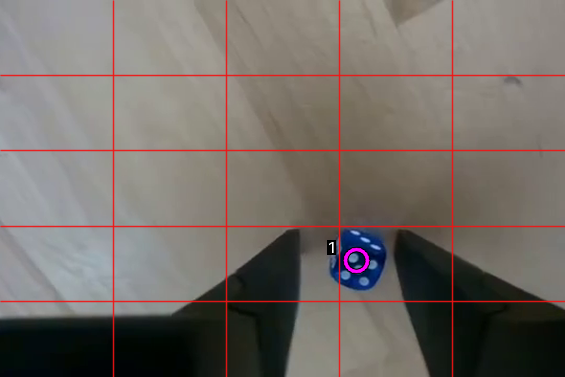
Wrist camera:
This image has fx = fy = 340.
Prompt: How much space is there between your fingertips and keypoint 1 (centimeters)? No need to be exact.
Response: 1 cm.

